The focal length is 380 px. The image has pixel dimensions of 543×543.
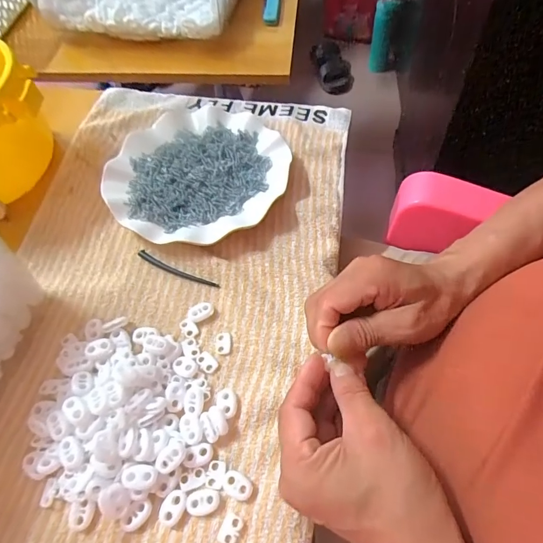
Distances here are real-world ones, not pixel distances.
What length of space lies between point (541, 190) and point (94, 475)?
42.6 cm

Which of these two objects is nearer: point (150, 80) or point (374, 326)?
point (374, 326)

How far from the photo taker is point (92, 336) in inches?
13.31

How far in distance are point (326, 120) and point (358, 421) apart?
36.3 centimetres

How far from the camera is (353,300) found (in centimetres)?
26.3

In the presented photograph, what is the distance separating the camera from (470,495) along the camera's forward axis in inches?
8.09

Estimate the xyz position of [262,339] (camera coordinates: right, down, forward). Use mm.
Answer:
(-7, 57, 321)

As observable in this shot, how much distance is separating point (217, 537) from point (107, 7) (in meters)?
0.640

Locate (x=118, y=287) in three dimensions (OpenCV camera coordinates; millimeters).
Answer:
(-139, 15, 365)

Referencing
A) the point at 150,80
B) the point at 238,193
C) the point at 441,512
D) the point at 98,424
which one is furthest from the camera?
the point at 150,80

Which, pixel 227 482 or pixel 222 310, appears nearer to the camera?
pixel 227 482

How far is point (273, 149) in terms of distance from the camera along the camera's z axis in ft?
1.363

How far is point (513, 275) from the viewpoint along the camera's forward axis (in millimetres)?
269

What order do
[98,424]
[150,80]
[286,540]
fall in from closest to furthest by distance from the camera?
[286,540] < [98,424] < [150,80]

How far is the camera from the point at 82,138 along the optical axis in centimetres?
46.4

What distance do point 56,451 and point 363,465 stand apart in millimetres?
222

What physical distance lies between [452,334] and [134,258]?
29.1 cm

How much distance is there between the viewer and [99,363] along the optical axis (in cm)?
32.1

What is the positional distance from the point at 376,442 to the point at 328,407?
0.222ft

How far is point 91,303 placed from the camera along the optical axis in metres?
0.358

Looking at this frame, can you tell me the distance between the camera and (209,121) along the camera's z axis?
1.458ft

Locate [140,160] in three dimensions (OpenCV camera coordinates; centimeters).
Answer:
(-13.9, -11.9, 42.8)

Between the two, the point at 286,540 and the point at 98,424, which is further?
the point at 98,424
